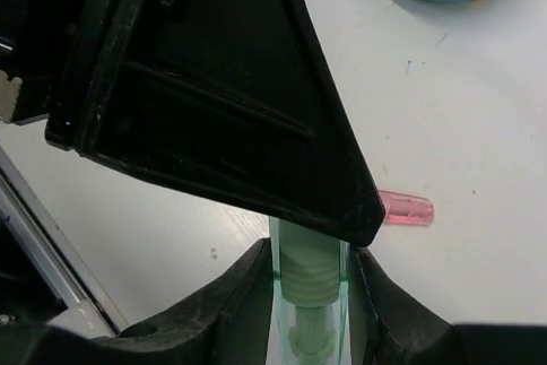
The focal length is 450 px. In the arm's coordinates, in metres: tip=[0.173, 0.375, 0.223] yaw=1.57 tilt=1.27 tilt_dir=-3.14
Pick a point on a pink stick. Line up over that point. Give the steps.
Pink stick: at (407, 208)
Spot straight below the gripper: (310, 251)
Gap right in the image ≈ 0.064 m
Gap up in the image ≈ 0.091 m
Image right, in the arm's axes = (cos(yaw), sin(yaw)) = (cos(1.57), sin(1.57)) = (0.001, 1.000)
Image up, in the arm's axes = (-sin(yaw), cos(yaw)) = (-1.000, 0.001)
Move = gap right × image right + gap up × image up = 0.064 × (0.001, 1.000) + 0.091 × (-1.000, 0.001) = (-0.091, 0.064) m
Goal = tip + move = (0.173, 0.375) + (-0.091, 0.064) = (0.082, 0.439) m
Length of the move = √((-0.091)² + 0.064²) = 0.111 m
Already lined up (within 0.02 m)? 0.111 ≥ 0.02, so no
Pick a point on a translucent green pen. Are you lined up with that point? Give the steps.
Translucent green pen: at (312, 333)
Spot straight below the gripper: (310, 251)
Gap right in the image ≈ -0.001 m
Gap up in the image ≈ -0.024 m
Image right, in the arm's axes = (cos(yaw), sin(yaw)) = (cos(1.57), sin(1.57)) = (0.001, 1.000)
Image up, in the arm's axes = (-sin(yaw), cos(yaw)) = (-1.000, 0.001)
Move = gap right × image right + gap up × image up = -0.001 × (0.001, 1.000) + (-0.024) × (-1.000, 0.001) = (0.024, -0.001) m
Goal = tip + move = (0.173, 0.375) + (0.024, -0.001) = (0.197, 0.374) m
Length of the move = √(0.024² + (-0.001)²) = 0.024 m
Lined up (within 0.02 m)? 0.024 ≥ 0.02, so no
